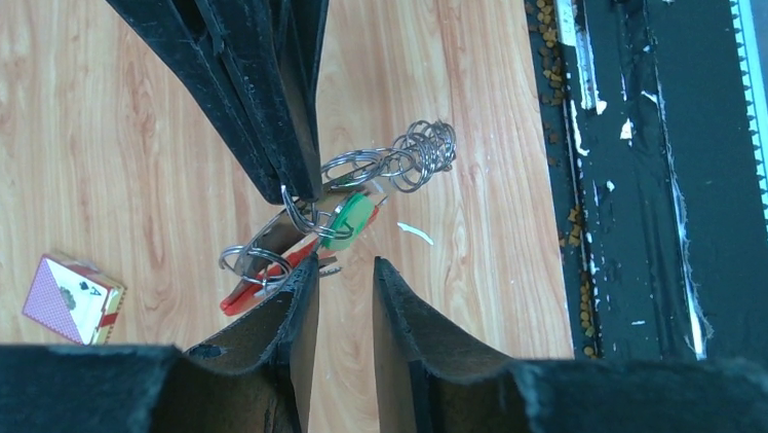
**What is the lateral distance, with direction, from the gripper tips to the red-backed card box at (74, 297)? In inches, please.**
Estimate: 10.4 inches to the left.

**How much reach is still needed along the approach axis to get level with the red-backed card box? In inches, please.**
Approx. 4.8 inches.

